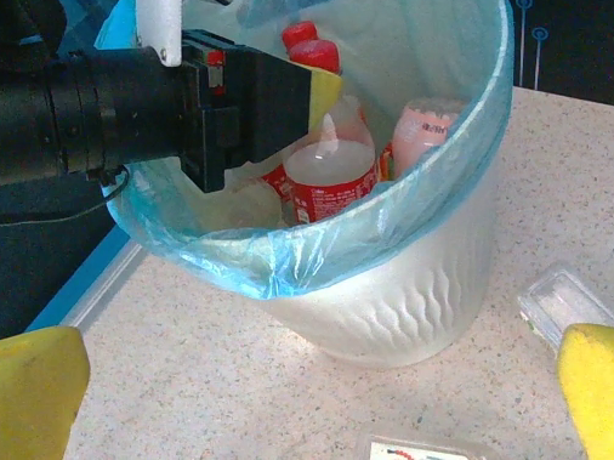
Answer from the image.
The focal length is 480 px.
Input: Suppose something hits the label at (316, 202) on the side next to the bottle at (426, 120). Does the label at (316, 202) move right or left in the image?
Output: left
Input: Which side of the label at (316, 202) is the midpoint between the bottle at (426, 120) and the label at (316, 202), right or left?
Output: right
